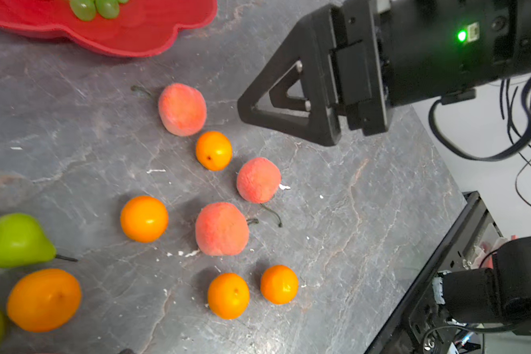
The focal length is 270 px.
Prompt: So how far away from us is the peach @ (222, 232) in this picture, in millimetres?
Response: 205

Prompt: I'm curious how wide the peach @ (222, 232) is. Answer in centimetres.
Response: 4.2

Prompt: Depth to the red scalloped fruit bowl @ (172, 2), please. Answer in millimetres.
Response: 275

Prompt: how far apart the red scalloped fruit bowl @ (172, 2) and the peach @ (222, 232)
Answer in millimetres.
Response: 233

